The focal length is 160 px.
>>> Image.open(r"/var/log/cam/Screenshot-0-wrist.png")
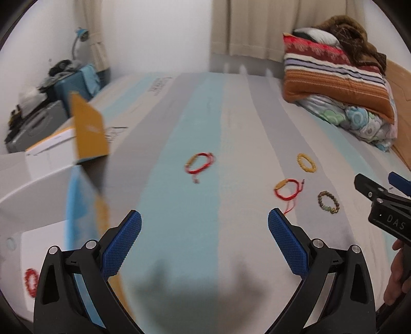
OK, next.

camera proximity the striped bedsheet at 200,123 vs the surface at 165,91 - The striped bedsheet at 200,123.
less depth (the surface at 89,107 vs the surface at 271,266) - The surface at 271,266.
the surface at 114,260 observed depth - 2.6 inches.
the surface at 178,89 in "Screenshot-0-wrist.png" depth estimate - 30.2 inches.
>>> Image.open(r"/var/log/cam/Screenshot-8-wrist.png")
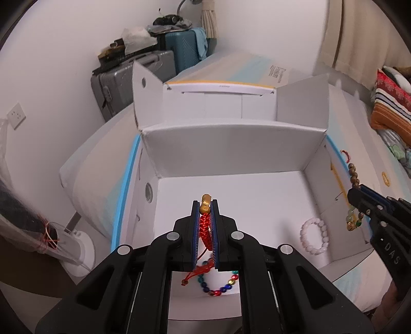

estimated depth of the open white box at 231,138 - 9.6 inches.
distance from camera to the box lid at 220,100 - 16.5 inches.
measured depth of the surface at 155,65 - 26.0 inches.
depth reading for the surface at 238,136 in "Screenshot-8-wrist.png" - 9.5 inches.
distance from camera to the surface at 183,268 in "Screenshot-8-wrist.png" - 2.5 inches.
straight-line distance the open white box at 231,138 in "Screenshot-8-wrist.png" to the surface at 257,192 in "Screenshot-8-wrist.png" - 4.7 inches.
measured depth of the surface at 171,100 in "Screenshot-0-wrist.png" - 26.4 inches.
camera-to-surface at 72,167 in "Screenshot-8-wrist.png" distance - 13.9 inches.
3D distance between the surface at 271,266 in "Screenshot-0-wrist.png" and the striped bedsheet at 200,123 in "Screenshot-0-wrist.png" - 17.6 inches.
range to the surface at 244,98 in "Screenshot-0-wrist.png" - 26.6 inches.
